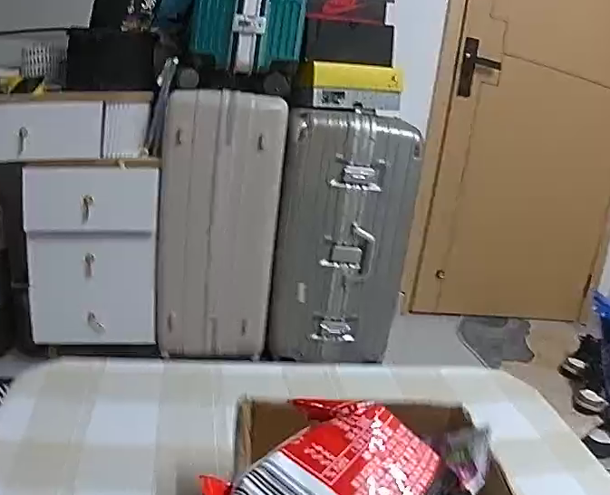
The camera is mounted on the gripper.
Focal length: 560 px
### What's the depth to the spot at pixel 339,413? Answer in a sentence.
That's 0.12 m.

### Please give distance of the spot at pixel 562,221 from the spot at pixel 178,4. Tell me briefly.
approx 2.15 m

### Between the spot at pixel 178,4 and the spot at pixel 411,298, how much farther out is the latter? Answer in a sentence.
My estimate is 0.90 m.

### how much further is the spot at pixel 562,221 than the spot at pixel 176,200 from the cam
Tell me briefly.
Roughly 1.02 m farther from the camera.

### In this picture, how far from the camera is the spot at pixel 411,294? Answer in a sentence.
It's about 2.67 m away.

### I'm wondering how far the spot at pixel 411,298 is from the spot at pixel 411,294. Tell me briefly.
Close to 0.02 m.

